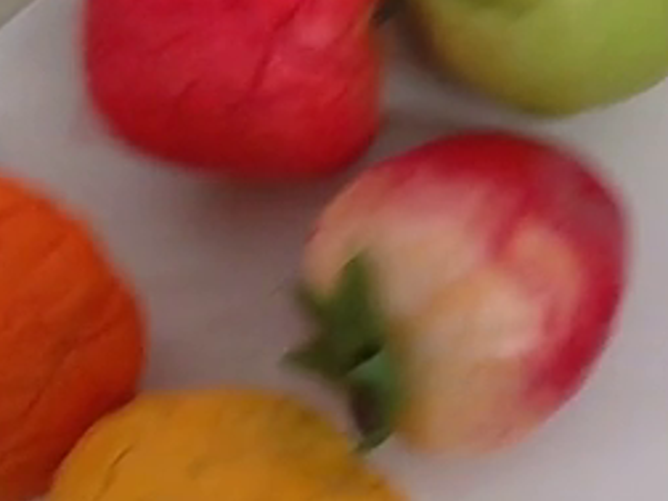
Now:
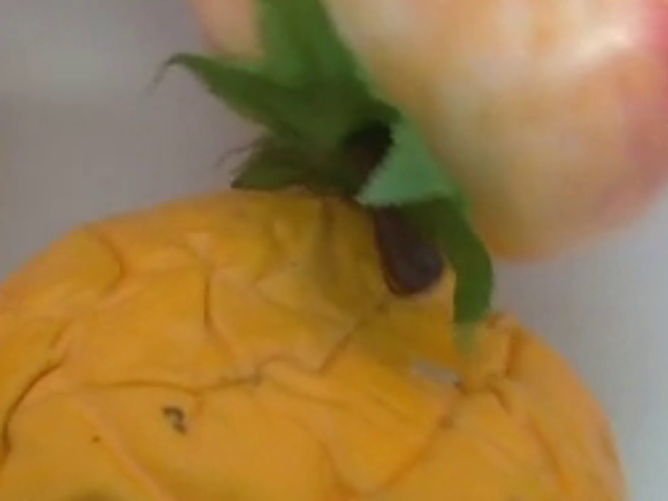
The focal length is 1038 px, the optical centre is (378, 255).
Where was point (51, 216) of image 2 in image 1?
hidden
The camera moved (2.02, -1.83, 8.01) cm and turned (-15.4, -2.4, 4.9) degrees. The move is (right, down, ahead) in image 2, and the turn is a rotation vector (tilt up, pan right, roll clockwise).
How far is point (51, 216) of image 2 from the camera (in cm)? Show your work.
In image 1: hidden, so can't triangulate
Estimated depth ≈ 13.6 cm
